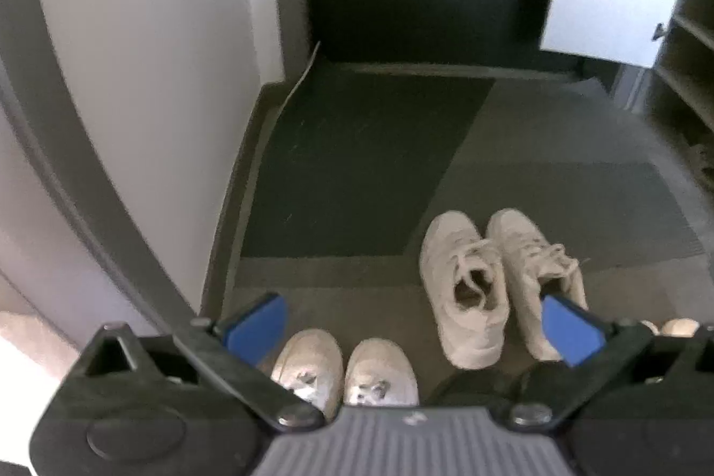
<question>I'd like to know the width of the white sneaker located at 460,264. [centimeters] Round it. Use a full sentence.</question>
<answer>The estimated width of the white sneaker located at 460,264 is 12 centimeters.</answer>
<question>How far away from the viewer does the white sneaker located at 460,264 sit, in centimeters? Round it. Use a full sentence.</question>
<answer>Relative to the camera, the white sneaker located at 460,264 sits at a depth of 58 centimeters.</answer>
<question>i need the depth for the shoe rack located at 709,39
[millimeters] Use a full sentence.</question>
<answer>Along the camera's viewing axis, the shoe rack located at 709,39 is 750 millimeters out.</answer>
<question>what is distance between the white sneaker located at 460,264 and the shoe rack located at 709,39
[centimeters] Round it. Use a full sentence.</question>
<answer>The distance of the white sneaker located at 460,264 from the shoe rack located at 709,39 is about 88 centimeters.</answer>
